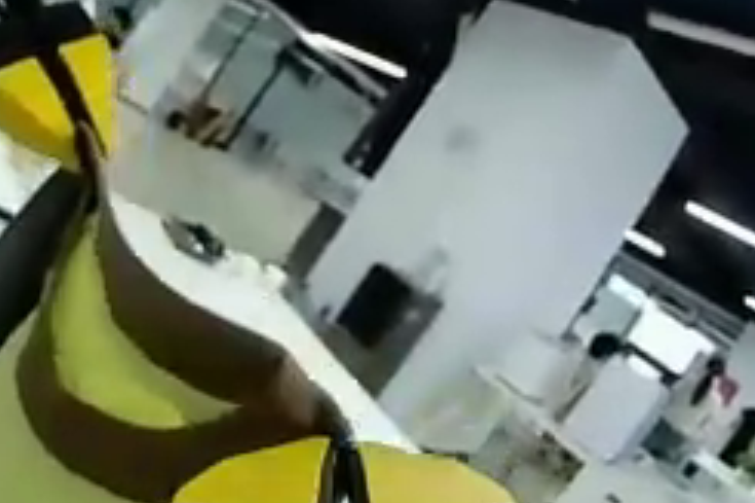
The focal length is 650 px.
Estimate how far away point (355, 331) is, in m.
3.09
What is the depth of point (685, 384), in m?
4.09
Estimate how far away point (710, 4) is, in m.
2.63
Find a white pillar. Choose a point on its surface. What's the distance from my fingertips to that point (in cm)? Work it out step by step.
Where the fingertips would meet: at (403, 425), depth ≈ 12.8 cm
White pillar: at (503, 202), depth ≈ 320.2 cm
Ahead = object depth - fingertip depth = 320.2 - 12.8 = 307.4 cm
Right of the fingertips ≈ 76.2 cm
Down from the fingertips ≈ 16.2 cm
Straight-line distance = √(ahead² + right² + down²) = √(307.4² + 76.2² + 16.2²) = 317.1 cm
